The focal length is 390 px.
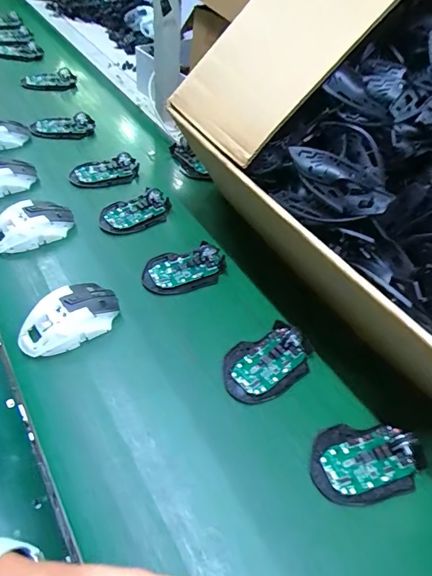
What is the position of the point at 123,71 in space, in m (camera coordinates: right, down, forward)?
(-0.232, -0.542, 0.994)

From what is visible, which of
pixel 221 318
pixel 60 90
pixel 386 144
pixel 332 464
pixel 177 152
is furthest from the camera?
pixel 60 90

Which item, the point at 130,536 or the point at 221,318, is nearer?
the point at 130,536

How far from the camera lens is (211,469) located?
1.253ft

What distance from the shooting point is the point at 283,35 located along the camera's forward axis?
573 mm

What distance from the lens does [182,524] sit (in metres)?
0.347

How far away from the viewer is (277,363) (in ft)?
1.482

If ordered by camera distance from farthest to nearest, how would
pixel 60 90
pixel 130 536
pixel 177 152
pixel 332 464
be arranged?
pixel 60 90 > pixel 177 152 > pixel 332 464 > pixel 130 536

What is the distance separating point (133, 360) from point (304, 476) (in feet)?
0.701

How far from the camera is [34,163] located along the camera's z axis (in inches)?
26.23

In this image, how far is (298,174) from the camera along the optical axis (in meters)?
0.427

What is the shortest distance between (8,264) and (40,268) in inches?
1.83

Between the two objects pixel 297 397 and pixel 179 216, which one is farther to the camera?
pixel 179 216

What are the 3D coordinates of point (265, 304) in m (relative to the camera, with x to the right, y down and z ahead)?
(0.064, 0.021, 0.509)

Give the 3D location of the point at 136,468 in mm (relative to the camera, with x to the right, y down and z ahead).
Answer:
(-75, 169, 367)

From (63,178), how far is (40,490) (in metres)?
0.485

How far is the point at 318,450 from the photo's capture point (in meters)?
0.397

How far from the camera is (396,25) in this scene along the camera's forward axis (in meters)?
0.433

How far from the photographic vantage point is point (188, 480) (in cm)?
37.2

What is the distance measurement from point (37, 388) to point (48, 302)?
0.095 meters

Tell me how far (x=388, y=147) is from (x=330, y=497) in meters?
0.359

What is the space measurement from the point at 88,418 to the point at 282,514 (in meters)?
0.209
